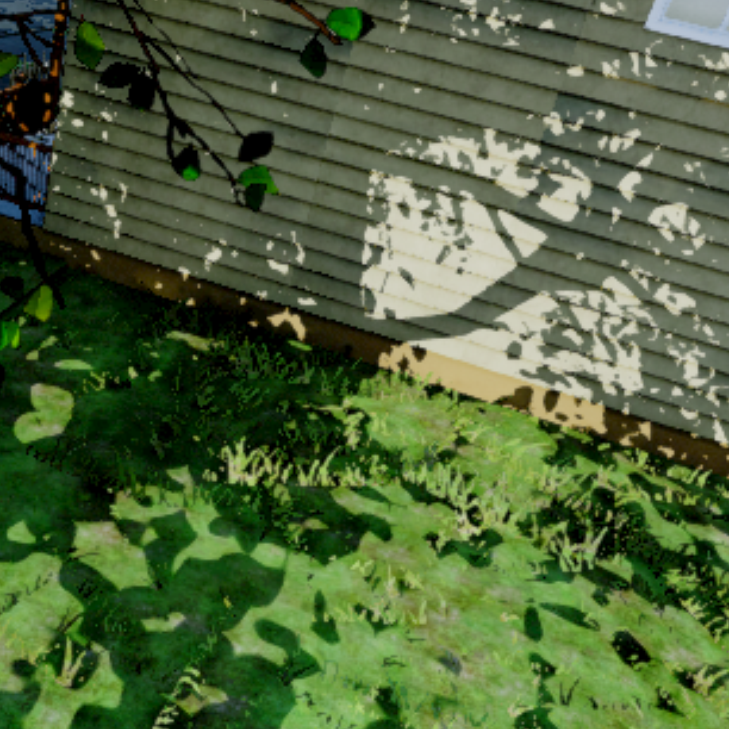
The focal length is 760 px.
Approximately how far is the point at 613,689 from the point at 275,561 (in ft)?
7.93

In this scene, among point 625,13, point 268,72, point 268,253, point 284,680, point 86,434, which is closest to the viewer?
point 284,680

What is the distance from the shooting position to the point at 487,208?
7822mm

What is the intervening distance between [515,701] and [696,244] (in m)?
4.59

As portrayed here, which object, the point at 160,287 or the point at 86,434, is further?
the point at 160,287

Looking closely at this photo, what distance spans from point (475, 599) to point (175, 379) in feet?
10.5

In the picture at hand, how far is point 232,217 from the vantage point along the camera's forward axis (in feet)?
26.7

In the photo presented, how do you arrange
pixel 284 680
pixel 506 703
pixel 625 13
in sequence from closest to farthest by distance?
1. pixel 284 680
2. pixel 506 703
3. pixel 625 13

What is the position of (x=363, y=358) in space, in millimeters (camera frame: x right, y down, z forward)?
(-60, -117, 8793)

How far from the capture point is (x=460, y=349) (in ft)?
28.2

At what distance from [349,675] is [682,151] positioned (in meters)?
5.42

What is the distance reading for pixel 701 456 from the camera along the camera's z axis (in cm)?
889

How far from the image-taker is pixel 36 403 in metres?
6.44

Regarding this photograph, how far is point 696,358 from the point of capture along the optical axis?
8.35 meters

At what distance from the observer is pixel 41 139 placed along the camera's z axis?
1102cm

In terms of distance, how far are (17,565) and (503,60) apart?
19.4ft

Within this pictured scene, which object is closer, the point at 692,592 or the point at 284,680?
the point at 284,680

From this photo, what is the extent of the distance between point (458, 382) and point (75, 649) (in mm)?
5132

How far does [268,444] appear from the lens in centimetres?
700

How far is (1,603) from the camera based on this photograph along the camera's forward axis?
4805 millimetres

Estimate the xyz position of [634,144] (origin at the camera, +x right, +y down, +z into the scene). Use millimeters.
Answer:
(2508, -2122, 7393)

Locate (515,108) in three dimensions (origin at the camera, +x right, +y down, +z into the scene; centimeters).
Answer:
(143, -249, 733)

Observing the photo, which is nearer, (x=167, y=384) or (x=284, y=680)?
(x=284, y=680)
